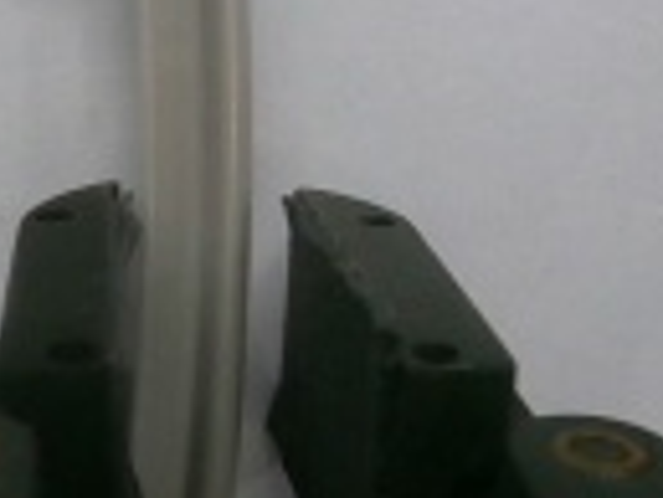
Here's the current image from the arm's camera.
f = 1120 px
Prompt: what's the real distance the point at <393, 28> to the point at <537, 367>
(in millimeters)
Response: ~37 mm

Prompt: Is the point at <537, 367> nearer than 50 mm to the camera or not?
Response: No

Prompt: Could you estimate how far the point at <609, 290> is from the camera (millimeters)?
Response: ~119 mm

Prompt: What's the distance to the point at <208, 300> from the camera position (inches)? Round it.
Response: ~4 in

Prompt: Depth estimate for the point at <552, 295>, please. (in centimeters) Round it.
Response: ~12 cm

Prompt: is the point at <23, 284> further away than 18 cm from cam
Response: No

